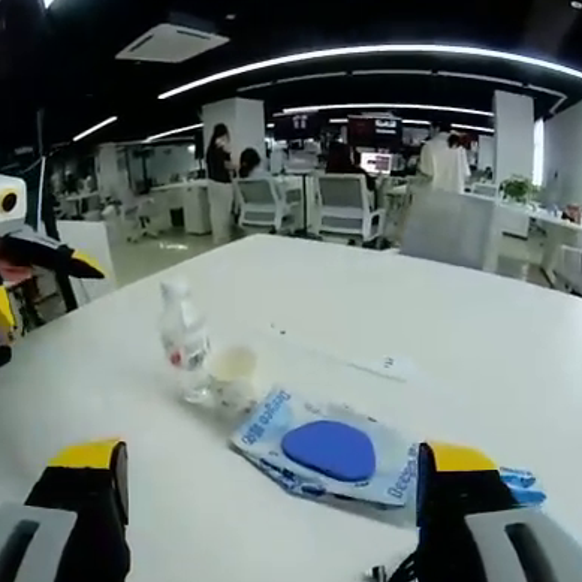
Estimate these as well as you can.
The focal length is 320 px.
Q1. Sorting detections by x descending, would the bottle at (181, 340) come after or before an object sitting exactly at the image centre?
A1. After

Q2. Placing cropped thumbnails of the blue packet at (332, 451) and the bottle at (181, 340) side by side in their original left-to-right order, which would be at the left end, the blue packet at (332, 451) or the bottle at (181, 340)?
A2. The bottle

